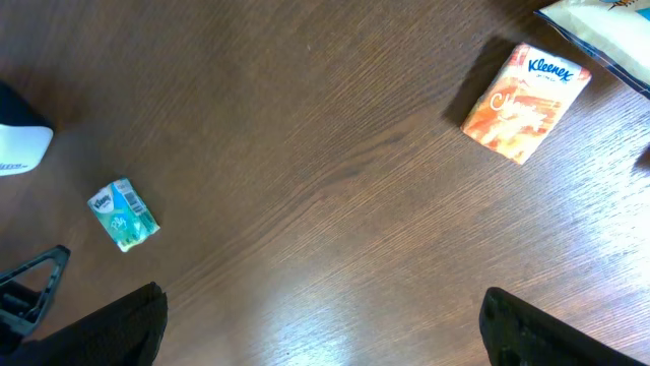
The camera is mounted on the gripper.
sideways + vertical offset from gripper axis to the orange barcoded pack @ [538, 85]
Answer in cm.
15 to the right, then 4 up
If the gripper moves 30 cm in the direction it points, is it still short of the orange barcoded pack @ [538, 85], or not? Yes or no?
no
Forward distance along the tool axis, fingertips to the barcode @ [134, 202]? Answer in cm.
27
